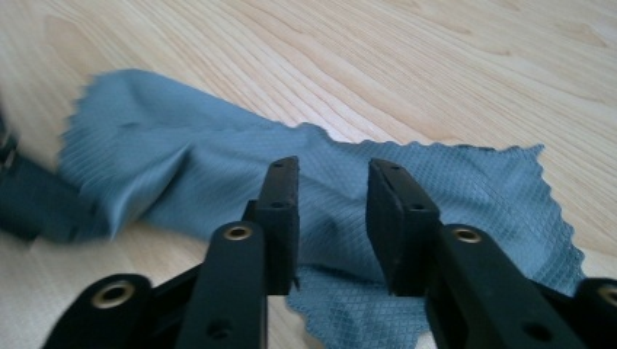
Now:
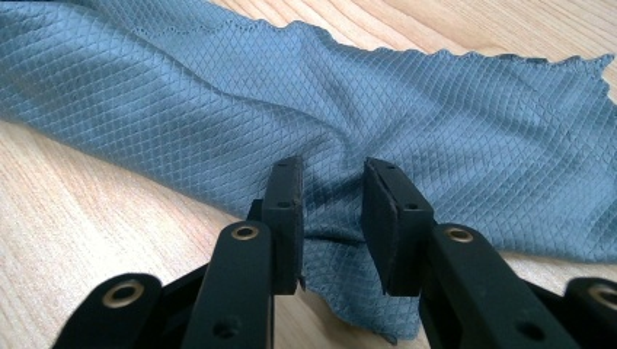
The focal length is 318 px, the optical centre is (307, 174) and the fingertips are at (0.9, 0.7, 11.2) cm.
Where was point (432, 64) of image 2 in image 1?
[406, 153]
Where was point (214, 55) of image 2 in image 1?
[239, 148]
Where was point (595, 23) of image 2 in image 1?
[530, 119]
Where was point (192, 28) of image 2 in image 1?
[225, 126]
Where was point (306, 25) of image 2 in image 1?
[310, 125]
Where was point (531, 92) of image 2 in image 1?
[481, 175]
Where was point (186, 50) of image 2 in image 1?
[218, 143]
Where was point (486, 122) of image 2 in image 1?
[447, 200]
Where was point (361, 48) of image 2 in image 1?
[351, 142]
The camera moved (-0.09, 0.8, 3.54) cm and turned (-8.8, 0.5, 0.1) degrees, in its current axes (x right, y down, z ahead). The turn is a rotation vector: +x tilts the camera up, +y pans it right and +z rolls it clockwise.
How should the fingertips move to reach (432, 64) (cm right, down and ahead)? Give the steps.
Match in image 1: (406, 153)
Lens distortion: small
Corrected for the turn = (406, 153) rotated by (8.8, -0.5, -0.1) degrees = (405, 103)
Shift in y = 103 - 64 = 39 px
Pixels from centre = 103 - 174 = -71 px
Depth = (focal length * move down - pixels from centre * move ahead) / shift = (318 * 0.8 - (-71) * 3.54) / 39 = (254.4 - (-251.34)) / 39 = 505.74 / 39 = 13.0 cm
Right of the camera = (x - centre x) * depth / focal length = (432 - 307) * 13.0 / 318 = 5.1 cm
Down from the camera = (y - centre y) * depth / focal length = (64 - 174) * 13.0 / 318 = -4.5 cm
From the fingertips = (right, down, depth) - fingertips = (5.1, -4.5, 13.0) - (0.9, 0.7, 11.2) = (4.2, -5.2, 1.8) cm
Between the fingers? no
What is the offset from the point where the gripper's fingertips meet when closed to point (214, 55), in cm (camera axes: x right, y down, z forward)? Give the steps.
Match in image 1: (239, 148)
Lens distortion: small
Corrected for the turn = (239, 148) rotated by (8.8, -0.5, -0.1) degrees = (234, 98)
Shift in y = 98 - 55 = 43 px
Pixels from centre = 98 - 174 = -76 px
Depth = (focal length * move down - pixels from centre * move ahead) / shift = (318 * 0.8 - (-76) * 3.54) / 43 = (254.4 - (-269.04)) / 43 = 523.44 / 43 = 12.2 cm
Right of the camera = (x - centre x) * depth / focal length = (214 - 307) * 12.2 / 318 = -3.6 cm
Down from the camera = (y - centre y) * depth / focal length = (55 - 174) * 12.2 / 318 = -4.6 cm
From the fingertips = (right, down, depth) - fingertips = (-3.6, -4.6, 12.2) - (0.9, 0.7, 11.2) = (-4.5, -5.3, 1.0) cm
Between the fingers? no
